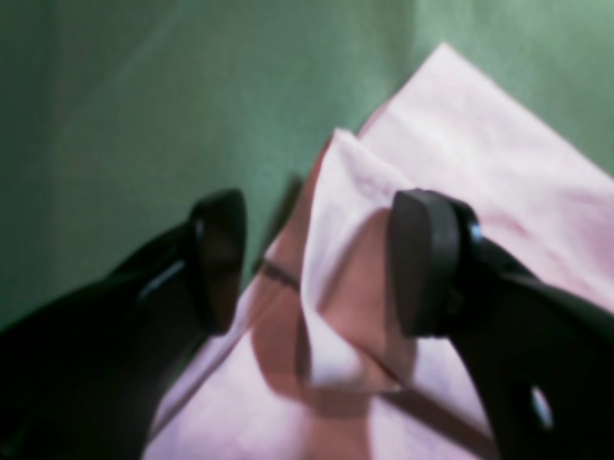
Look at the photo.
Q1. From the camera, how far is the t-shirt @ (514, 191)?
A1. 14.3 centimetres

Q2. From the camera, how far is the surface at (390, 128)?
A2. 14.2 centimetres

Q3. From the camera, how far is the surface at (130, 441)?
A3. 6.5 centimetres

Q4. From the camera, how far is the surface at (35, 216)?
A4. 12.2 centimetres

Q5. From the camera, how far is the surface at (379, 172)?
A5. 12.9 centimetres

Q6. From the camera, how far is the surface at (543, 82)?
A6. 15.9 centimetres

